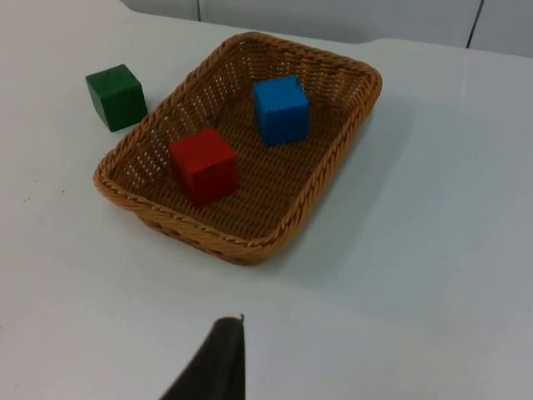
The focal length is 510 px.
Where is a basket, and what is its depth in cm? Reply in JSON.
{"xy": [201, 236], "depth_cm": 42.2}
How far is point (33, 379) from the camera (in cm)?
40.3
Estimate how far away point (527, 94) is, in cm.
64.3
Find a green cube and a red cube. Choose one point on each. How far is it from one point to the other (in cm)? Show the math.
Green cube: at (117, 95), depth: about 56.7 cm
Red cube: at (204, 165), depth: about 47.1 cm
Offset across the image: about 13.8 cm
Depth offset = 56.7 - 47.1 = 9.6 cm
Total distance = sqrt(offset across the image^2 + depth offset^2) = sqrt(13.8^2 + 9.6^2) = 16.8 cm
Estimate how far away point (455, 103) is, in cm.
63.1
